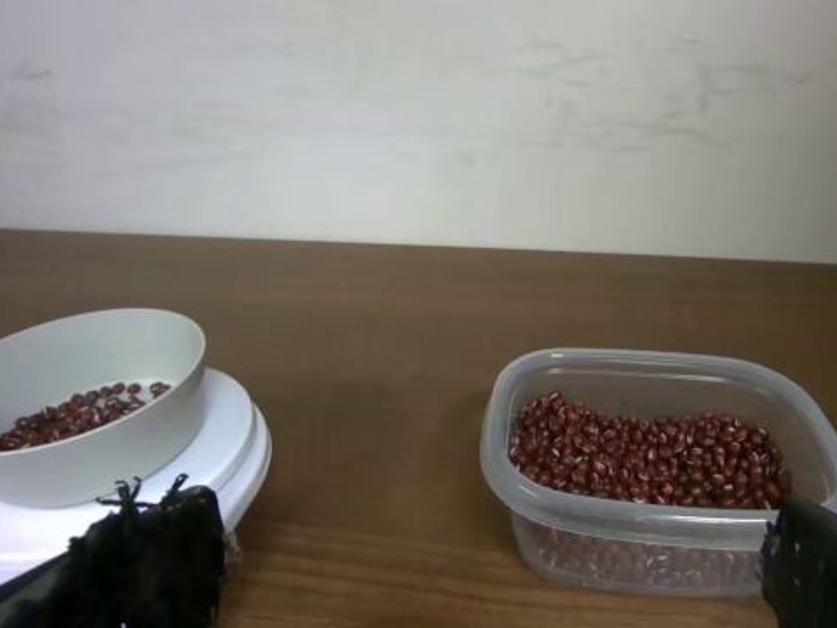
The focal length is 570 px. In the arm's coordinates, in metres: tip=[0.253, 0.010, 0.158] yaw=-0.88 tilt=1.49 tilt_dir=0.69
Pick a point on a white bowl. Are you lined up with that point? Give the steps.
White bowl: at (95, 349)
Spot straight below the gripper: below the picture
Error right in the picture ≈ -0.238 m
Error up in the picture ≈ 0.205 m
Picture right, in the arm's axes = (cos(yaw), sin(yaw)) = (cos(-0.88), sin(-0.88)) = (0.637, -0.771)
Picture up, in the arm's axes = (-sin(yaw), cos(yaw)) = (0.771, 0.637)
Move = error right · picture right + error up · picture up = -0.238 · (0.637, -0.771) + 0.205 · (0.771, 0.637) = (0.006, 0.314) m
New position = tip + move = (0.253, 0.010) + (0.006, 0.314) = (0.259, 0.324) m
Length of the move = √(0.006² + 0.314²) = 0.314 m
Lined up (within 0.02 m)? 0.314 ≥ 0.02, so no
